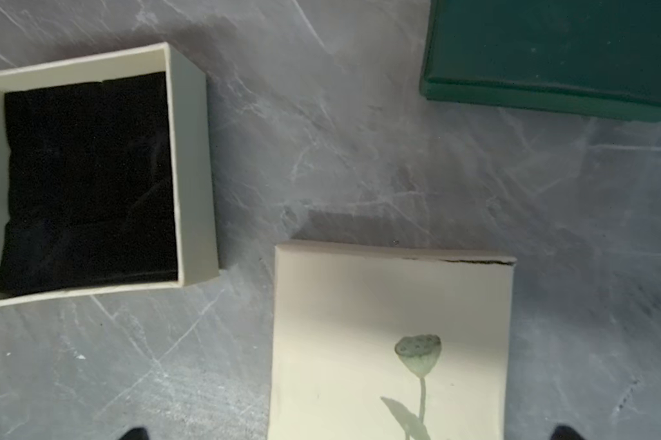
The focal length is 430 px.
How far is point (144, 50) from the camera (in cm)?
16.2
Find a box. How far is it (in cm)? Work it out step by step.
Pixel: (106, 70)
Opposite edges: (79, 58), (96, 292)
Apparent span = sqrt((96 - 79)**2 + (292 - 58)**2) = 235 px
Real span ~ 8.5 cm
Distance from the camera = focal length * real span / apparent span = 430 * 8.5 / 235 = 15.6 cm
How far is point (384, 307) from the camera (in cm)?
15.8
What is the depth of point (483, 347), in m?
0.154
